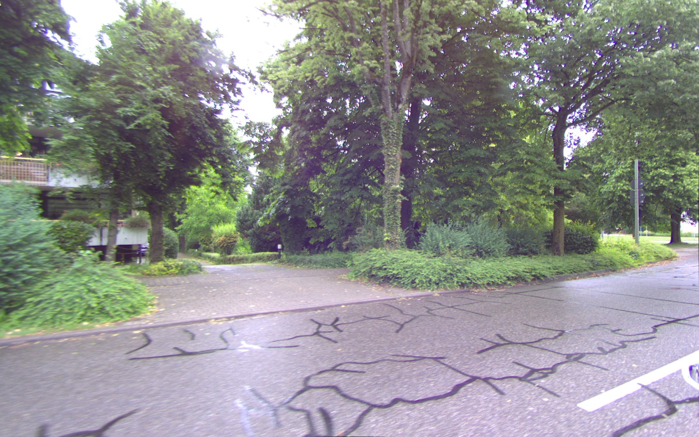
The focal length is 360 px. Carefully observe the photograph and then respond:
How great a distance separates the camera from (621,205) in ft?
95.2

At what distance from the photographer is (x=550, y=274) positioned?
11.3 metres

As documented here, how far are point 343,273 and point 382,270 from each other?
1.93 m

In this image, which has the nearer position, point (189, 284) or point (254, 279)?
point (189, 284)

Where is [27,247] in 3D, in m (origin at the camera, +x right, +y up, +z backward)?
(-5.38, -0.42, -5.94)

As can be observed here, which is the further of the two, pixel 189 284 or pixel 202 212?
pixel 202 212

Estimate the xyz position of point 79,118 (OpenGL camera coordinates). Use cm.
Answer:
(-617, 223, -810)

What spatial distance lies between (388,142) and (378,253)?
9.77 feet

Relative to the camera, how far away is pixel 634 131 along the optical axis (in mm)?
16004

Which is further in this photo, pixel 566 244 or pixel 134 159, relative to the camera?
pixel 566 244

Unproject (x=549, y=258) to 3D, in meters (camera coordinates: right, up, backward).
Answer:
(6.64, -1.21, -12.04)

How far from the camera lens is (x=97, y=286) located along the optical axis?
6.03 m

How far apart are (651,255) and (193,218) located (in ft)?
120

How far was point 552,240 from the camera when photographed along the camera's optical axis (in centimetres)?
1466

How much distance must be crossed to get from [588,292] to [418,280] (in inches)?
153

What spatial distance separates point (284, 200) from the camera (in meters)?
16.8

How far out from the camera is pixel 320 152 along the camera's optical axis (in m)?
16.4

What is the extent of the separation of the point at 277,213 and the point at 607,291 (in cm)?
1354

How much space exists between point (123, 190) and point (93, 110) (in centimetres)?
241

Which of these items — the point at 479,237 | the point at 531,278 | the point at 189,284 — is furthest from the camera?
the point at 479,237

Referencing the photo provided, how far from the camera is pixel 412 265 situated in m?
9.41

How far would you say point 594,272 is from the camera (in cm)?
1255

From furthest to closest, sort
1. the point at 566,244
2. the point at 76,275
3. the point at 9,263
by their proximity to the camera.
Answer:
the point at 566,244 > the point at 76,275 > the point at 9,263
